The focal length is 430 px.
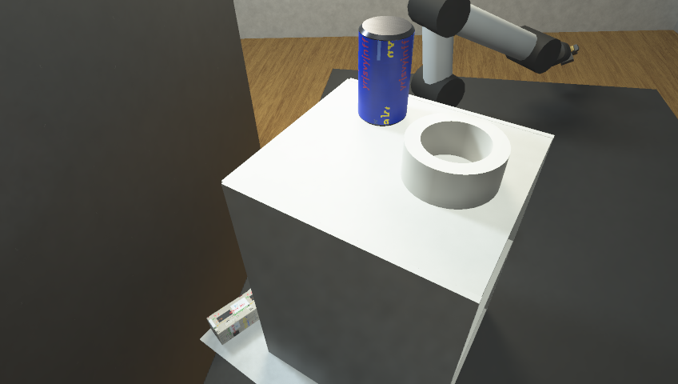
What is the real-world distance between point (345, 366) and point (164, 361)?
0.868 meters

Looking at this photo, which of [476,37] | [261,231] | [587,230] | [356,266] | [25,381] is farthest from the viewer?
[476,37]

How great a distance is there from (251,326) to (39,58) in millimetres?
596

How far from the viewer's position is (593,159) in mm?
1129

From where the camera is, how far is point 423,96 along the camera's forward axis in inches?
45.03

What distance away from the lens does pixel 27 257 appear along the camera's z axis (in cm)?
75.0

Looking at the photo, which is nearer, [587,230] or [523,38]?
[587,230]

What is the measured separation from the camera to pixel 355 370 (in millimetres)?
594

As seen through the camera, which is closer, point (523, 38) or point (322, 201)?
point (322, 201)

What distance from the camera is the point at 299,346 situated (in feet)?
2.154

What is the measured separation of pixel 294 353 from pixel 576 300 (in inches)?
21.54

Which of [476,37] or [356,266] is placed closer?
[356,266]

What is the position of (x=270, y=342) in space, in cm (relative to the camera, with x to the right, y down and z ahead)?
(-11.5, 25.3, 71.9)

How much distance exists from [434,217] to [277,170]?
0.619ft

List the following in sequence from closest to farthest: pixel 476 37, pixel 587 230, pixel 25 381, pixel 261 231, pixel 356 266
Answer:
pixel 356 266, pixel 261 231, pixel 25 381, pixel 587 230, pixel 476 37

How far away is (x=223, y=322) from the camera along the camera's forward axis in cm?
76.0

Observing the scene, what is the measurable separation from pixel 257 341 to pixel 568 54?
3.896ft

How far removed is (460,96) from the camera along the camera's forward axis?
1138 mm

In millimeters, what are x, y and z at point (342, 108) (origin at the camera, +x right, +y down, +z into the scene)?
(5, -117, 597)

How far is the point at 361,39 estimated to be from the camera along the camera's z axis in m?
0.498

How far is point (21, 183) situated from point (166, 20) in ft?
1.854

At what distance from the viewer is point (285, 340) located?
26.64 inches

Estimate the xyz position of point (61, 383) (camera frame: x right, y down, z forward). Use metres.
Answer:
(-0.560, 0.387, 0.862)
